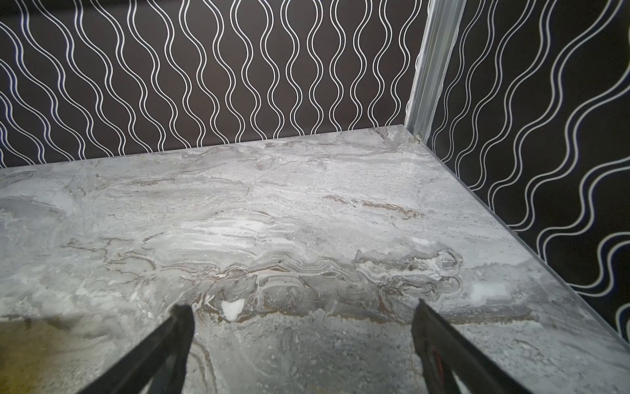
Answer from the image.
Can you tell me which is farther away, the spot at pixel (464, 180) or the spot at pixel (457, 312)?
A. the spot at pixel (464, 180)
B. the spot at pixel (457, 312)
A
